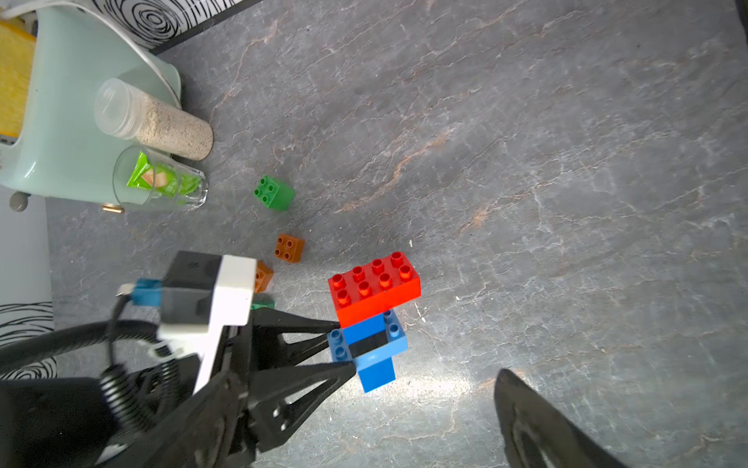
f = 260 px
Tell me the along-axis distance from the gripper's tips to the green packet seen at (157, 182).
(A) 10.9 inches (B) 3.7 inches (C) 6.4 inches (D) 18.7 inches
(A)
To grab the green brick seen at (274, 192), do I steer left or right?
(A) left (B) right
(A)
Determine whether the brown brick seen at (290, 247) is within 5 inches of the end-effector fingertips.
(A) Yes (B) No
(B)
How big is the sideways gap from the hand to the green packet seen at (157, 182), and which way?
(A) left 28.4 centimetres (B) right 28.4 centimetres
(A)
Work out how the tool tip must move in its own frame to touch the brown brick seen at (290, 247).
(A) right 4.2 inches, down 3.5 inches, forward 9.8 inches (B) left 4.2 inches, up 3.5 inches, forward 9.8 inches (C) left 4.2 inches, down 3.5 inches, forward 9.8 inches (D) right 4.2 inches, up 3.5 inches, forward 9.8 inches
(C)
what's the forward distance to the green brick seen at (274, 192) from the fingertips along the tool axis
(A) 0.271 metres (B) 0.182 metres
(A)
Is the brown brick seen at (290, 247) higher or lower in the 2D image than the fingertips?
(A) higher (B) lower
(A)
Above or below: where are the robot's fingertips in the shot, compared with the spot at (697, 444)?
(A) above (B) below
(A)
